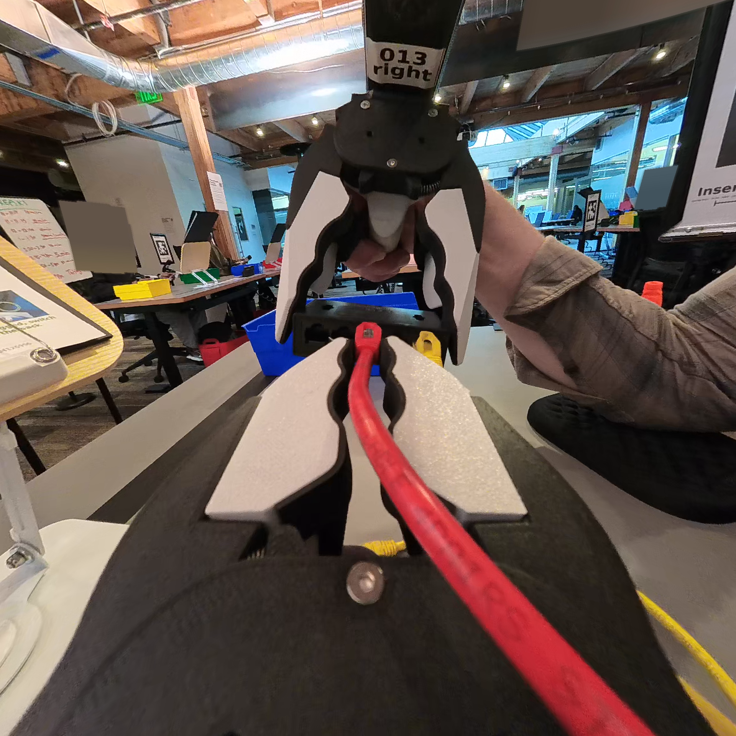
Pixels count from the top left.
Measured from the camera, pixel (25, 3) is 2.35 m away.
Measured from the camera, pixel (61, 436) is 1.97 m away.
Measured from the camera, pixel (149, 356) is 2.74 m away.
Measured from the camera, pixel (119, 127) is 4.98 m away.
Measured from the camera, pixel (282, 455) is 0.07 m away.
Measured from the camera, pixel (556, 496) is 0.07 m away.
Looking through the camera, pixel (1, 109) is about 3.94 m away.
